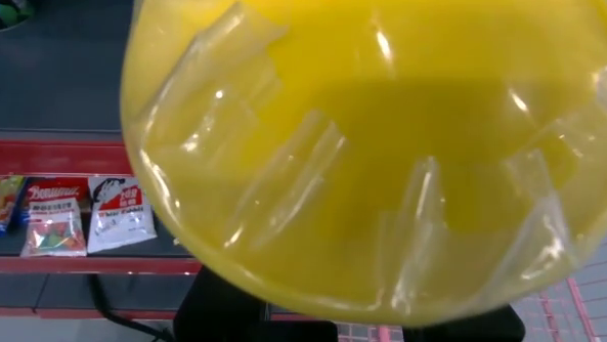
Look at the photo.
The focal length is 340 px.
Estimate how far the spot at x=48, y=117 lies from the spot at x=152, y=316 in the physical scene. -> 89.0 cm.
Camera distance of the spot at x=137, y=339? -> 103.2 cm.
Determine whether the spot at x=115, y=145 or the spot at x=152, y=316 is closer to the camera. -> The spot at x=115, y=145.
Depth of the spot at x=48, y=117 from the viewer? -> 32.2 cm.
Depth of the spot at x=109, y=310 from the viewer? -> 100.8 cm.
